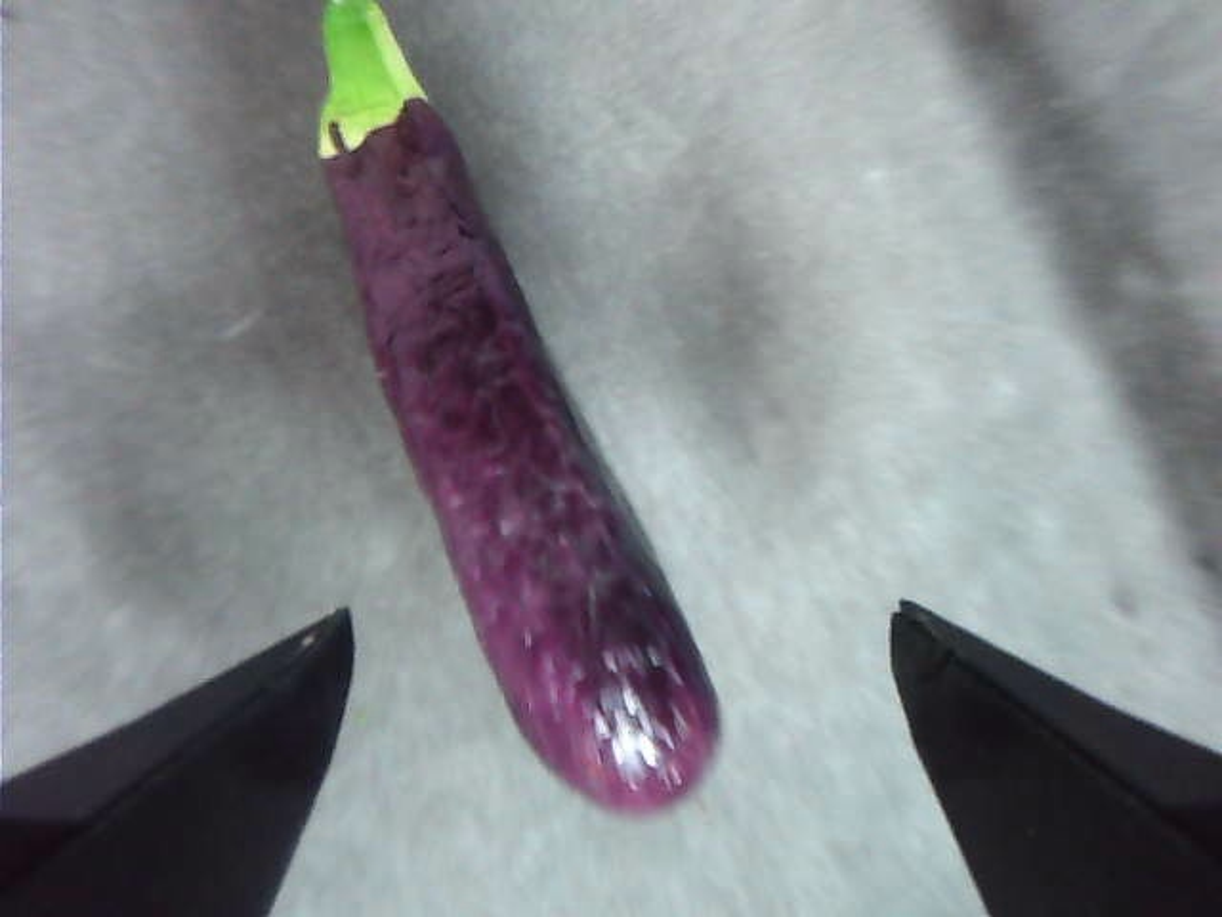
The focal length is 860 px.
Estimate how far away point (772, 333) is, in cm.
21.4
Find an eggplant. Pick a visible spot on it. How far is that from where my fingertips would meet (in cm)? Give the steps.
Where the fingertips would meet: pixel (624, 634), depth ≈ 13.3 cm
Eggplant: pixel (583, 635), depth ≈ 17.0 cm
Forward = object depth - fingertip depth = 17.0 - 13.3 = 3.7 cm
Right of the fingertips ≈ -0.8 cm
Down from the fingertips ≈ 0.8 cm
Total distance = sqrt(forward^2 + right^2 + down^2) = sqrt(3.7^2 + (-0.8)^2 + 0.8^2) = 3.9 cm
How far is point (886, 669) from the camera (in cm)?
21.4
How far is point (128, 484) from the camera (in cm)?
19.3
